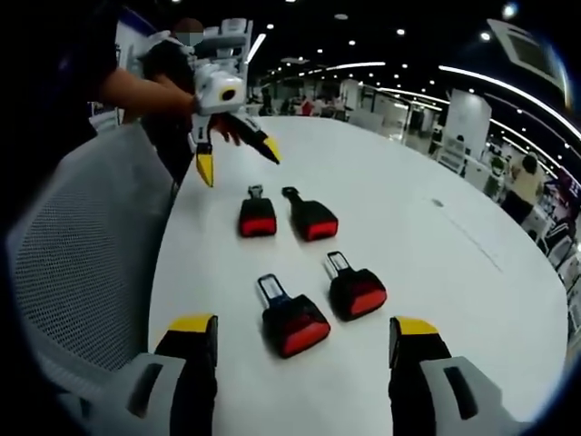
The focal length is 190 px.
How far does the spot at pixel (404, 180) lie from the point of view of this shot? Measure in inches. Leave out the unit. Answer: 20.1
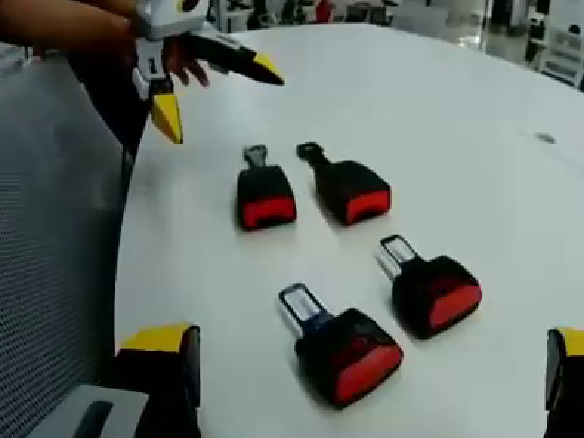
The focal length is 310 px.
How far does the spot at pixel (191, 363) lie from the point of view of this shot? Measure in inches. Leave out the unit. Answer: 3.8
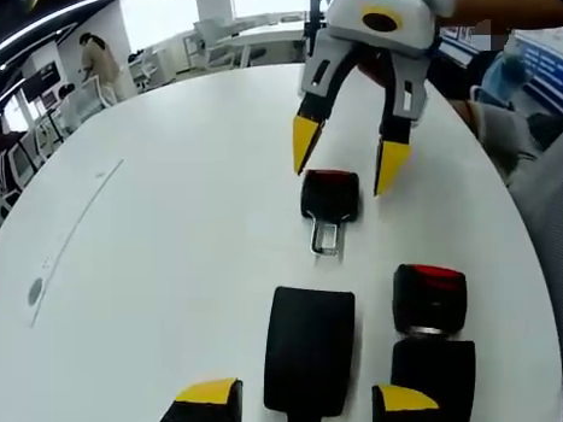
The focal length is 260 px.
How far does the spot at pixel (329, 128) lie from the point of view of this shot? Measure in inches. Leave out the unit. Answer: 12.9
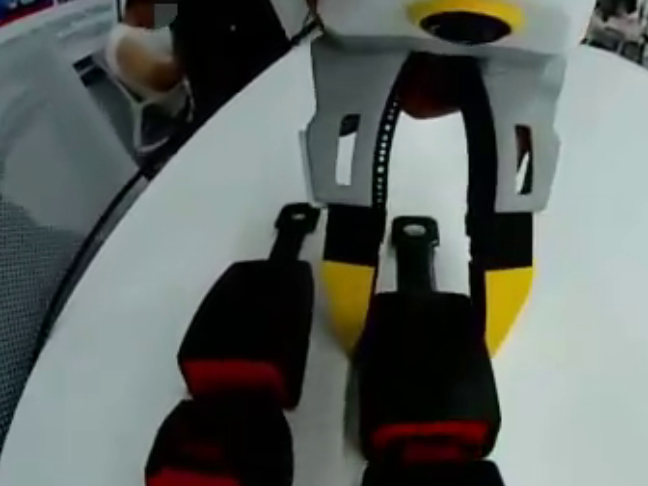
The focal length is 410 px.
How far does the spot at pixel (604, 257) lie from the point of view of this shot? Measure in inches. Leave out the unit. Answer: 8.8
